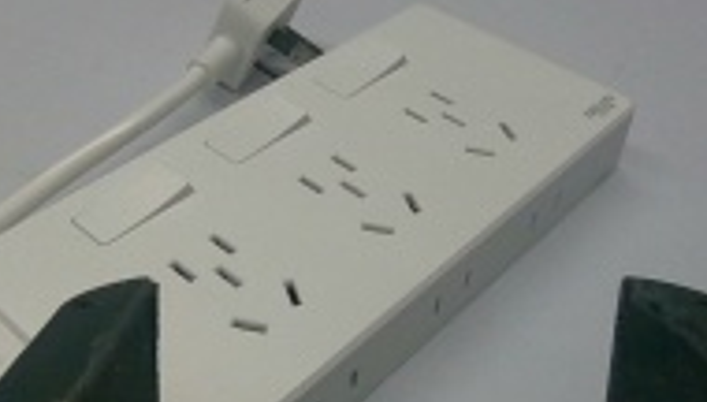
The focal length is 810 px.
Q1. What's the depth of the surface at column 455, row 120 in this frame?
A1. Around 24.1 centimeters.

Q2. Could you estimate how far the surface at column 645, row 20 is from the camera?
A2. Around 34.1 centimeters.

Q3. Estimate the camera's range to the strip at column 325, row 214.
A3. Around 20.8 centimeters.

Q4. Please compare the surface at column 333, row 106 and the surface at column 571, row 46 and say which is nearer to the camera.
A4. The surface at column 333, row 106.

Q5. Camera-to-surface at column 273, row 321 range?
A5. Around 18.0 centimeters.

